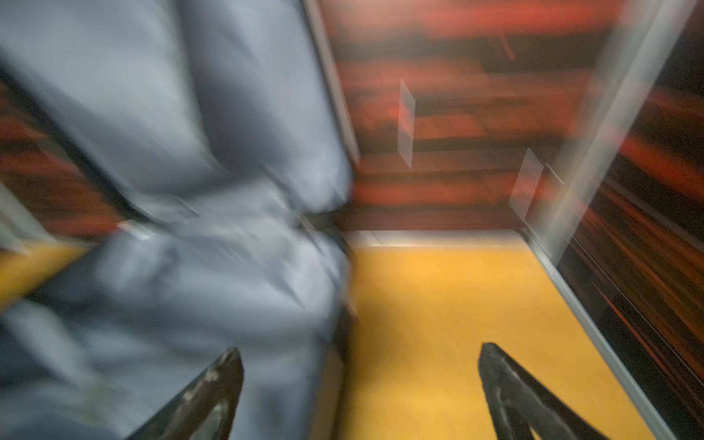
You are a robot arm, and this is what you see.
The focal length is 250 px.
Query: Which is the more faraway one, the spot at pixel [481, 235] or the spot at pixel [497, 77]?
Result: The spot at pixel [481, 235].
Query: Which one is closer up, the spot at pixel [458, 367] or the spot at pixel [462, 254]?
Result: The spot at pixel [458, 367].
Query: The spot at pixel [613, 386] — depth in meters? A rough figure will do.
Result: ~0.29 metres.
Query: What depth would a depth sensor at the camera report for the spot at pixel [591, 45] in meters? A rough figure will do.
Result: ~0.34 metres.
Query: From the camera, how far is the spot at pixel [401, 205] in meters? A rough figure will do.
Result: ~0.49 metres.
